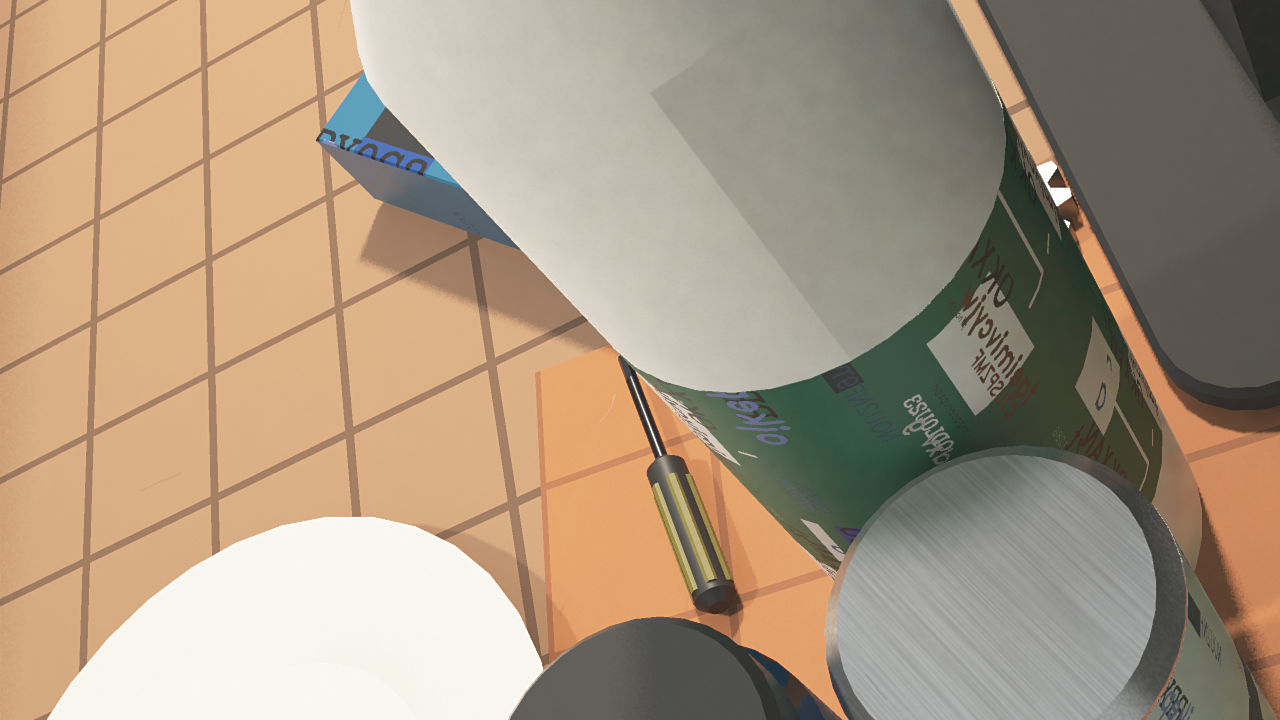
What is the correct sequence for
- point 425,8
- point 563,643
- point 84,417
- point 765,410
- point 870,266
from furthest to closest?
point 84,417, point 563,643, point 765,410, point 870,266, point 425,8

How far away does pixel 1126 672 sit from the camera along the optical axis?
0.292 meters

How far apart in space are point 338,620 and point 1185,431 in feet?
0.834

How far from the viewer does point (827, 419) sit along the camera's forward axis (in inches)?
12.69

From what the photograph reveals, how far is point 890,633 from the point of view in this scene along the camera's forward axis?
316 mm

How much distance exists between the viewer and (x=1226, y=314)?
0.444m

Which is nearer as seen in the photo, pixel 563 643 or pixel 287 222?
pixel 563 643

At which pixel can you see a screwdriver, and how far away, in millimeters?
(683,515), 489 millimeters

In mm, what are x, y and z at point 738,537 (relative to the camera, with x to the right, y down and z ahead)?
(28, 50, 493)

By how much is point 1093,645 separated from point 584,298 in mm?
105

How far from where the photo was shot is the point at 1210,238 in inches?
18.02

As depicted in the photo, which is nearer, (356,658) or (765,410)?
(765,410)

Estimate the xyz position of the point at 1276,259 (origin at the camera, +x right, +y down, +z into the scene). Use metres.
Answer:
(0.161, -0.025, 0.446)

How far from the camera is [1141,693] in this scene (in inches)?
11.45

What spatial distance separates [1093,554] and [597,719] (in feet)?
0.306

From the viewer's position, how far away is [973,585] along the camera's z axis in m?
0.313

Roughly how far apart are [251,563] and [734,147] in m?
0.339

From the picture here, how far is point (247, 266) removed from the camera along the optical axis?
2.179 ft
